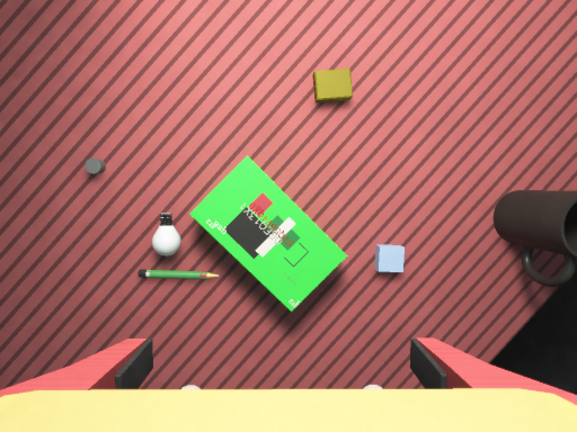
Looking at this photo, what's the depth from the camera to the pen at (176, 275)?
Somewhere near 42.0 cm.
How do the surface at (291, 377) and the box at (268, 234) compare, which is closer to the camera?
Closer: the box at (268, 234)
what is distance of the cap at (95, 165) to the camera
It's roughly 40.0 cm from the lens.
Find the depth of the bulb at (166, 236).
Roughly 39.7 cm from the viewpoint.
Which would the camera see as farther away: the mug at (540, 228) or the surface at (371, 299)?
The surface at (371, 299) is deeper.
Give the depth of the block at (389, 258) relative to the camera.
I'd say 42.9 cm.
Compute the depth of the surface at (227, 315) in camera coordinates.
Around 43.7 cm.
